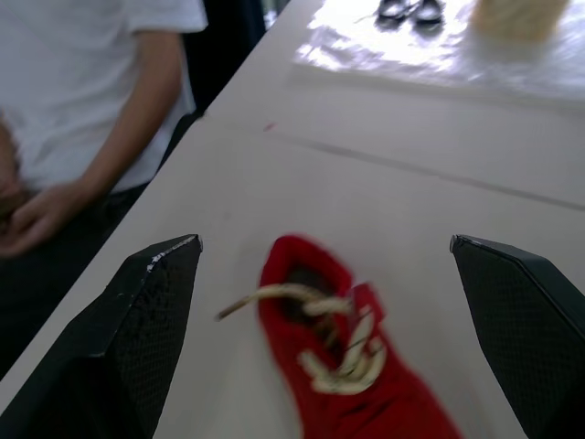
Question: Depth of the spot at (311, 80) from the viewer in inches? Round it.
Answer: 12 inches.

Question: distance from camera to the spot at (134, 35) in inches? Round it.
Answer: 21 inches.

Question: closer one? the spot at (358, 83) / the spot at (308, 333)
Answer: The spot at (308, 333).

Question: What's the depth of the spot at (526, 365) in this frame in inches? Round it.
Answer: 3 inches.

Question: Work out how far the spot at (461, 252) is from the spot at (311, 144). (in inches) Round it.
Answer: 8 inches.

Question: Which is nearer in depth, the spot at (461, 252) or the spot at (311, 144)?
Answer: The spot at (461, 252).

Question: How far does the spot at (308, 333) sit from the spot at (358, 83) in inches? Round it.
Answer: 9 inches.

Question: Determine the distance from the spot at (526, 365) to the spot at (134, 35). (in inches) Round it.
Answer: 25 inches.

